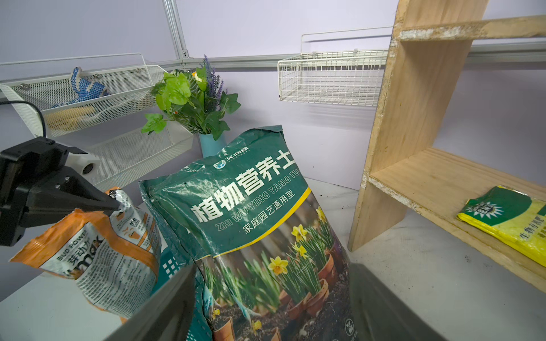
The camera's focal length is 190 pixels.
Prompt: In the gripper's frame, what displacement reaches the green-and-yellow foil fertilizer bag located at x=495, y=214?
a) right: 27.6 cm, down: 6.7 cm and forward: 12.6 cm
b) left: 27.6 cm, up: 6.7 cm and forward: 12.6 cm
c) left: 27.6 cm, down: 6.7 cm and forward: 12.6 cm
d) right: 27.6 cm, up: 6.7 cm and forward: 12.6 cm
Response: a

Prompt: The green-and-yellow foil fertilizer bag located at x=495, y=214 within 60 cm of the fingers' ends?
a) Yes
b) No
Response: a

